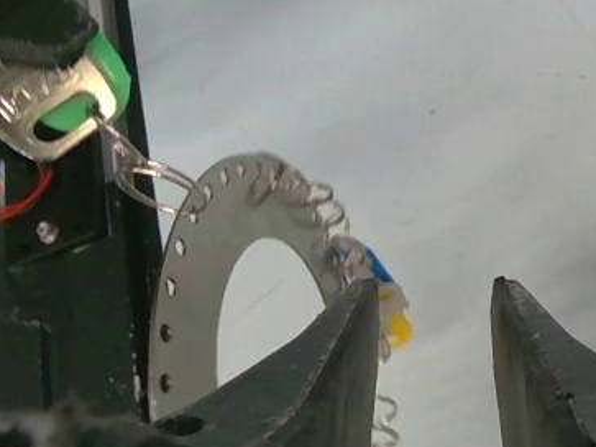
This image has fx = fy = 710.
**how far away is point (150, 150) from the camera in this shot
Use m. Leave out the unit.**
0.525

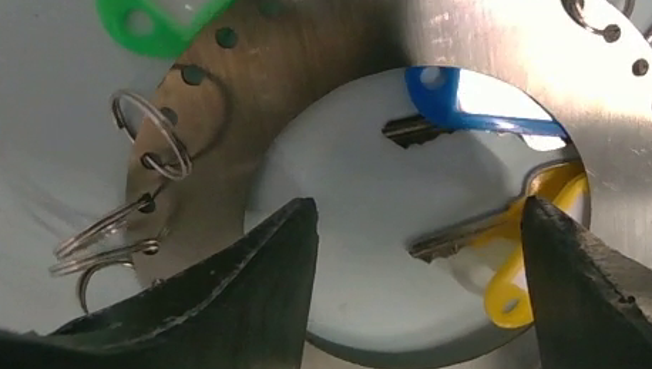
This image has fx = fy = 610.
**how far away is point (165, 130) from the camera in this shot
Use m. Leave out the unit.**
0.145

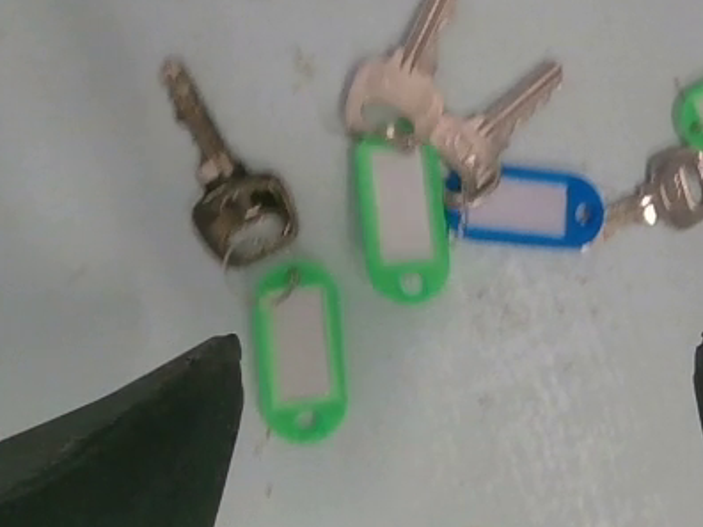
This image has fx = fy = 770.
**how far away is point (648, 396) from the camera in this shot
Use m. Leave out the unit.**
0.226

